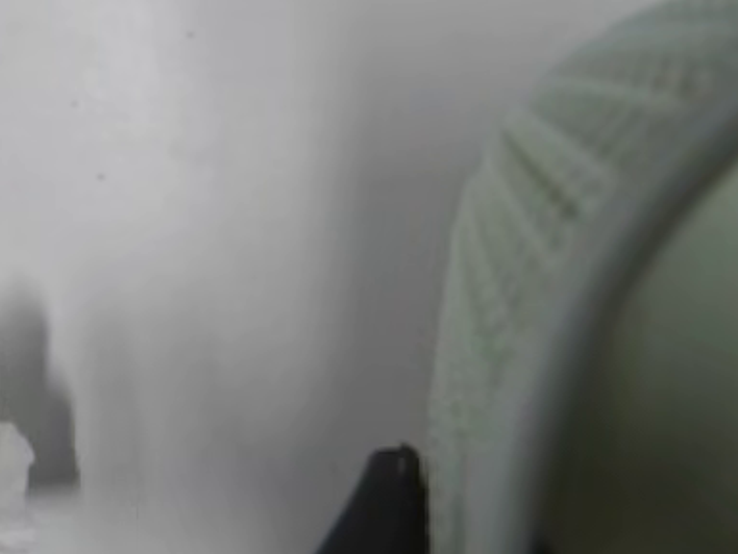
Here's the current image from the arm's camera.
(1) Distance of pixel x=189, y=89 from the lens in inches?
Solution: 6.9
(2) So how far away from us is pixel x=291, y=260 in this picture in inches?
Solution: 7.3
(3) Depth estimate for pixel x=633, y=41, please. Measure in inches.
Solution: 7.0
